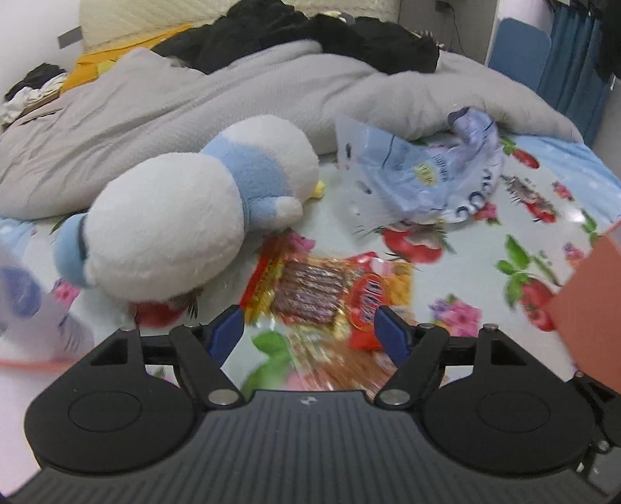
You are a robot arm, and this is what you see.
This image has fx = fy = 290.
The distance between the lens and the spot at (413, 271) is 26 cm.
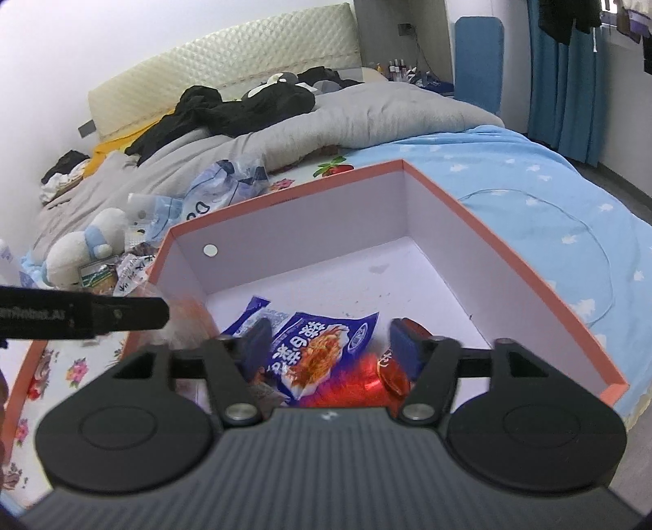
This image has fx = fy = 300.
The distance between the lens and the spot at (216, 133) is 79 cm.
